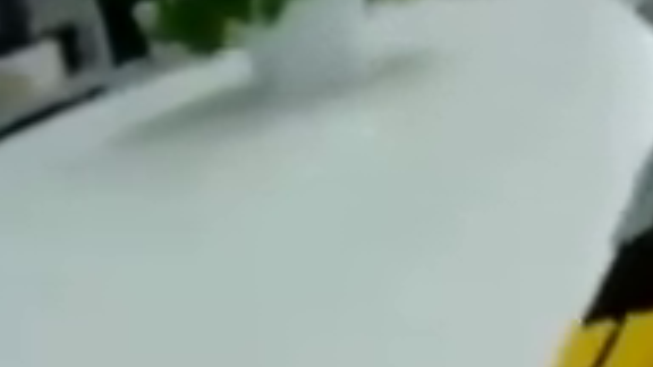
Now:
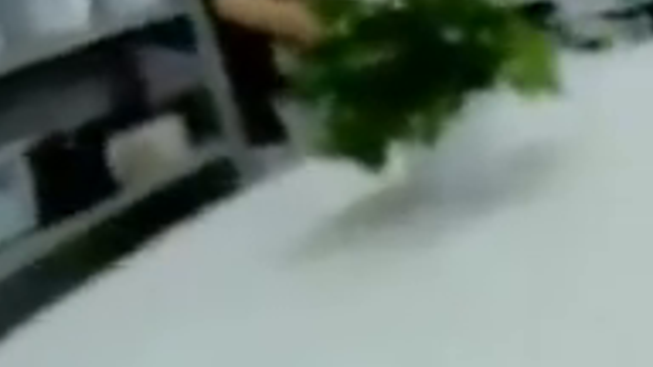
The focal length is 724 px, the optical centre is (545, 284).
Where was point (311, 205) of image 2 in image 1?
[142, 109]
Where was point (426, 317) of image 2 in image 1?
[213, 207]
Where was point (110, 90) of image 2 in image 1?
out of view
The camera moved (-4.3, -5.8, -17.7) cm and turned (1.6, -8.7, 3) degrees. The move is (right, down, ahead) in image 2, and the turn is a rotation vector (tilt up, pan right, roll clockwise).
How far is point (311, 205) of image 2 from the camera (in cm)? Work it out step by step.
In image 1: (142, 109)
Lens distortion: too large to triangulate
Depth by eye ≈ 107.2 cm
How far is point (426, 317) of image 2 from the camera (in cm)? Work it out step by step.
In image 1: (213, 207)
Lens distortion: too large to triangulate
Depth by eye ≈ 63.7 cm
